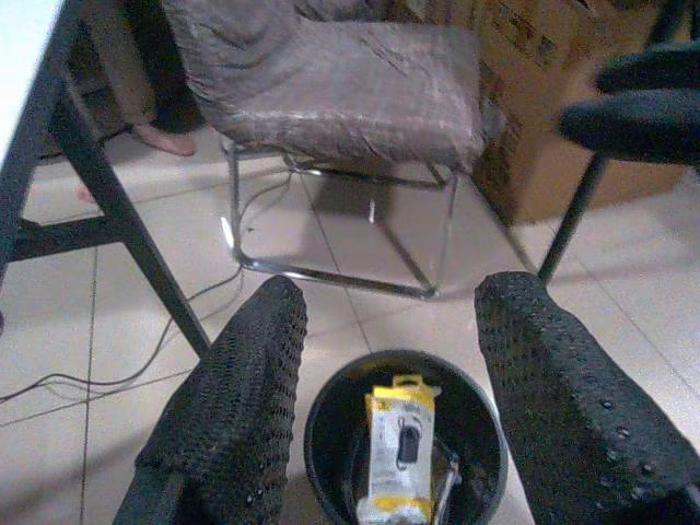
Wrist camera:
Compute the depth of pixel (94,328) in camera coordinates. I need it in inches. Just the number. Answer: 35.7
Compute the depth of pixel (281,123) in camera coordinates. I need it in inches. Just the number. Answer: 27.1
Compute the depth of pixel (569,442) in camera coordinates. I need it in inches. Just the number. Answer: 2.4
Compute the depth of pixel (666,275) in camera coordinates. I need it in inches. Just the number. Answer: 38.5
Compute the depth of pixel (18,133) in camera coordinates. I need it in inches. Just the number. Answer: 9.3
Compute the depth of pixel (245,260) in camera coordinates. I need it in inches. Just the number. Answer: 38.8
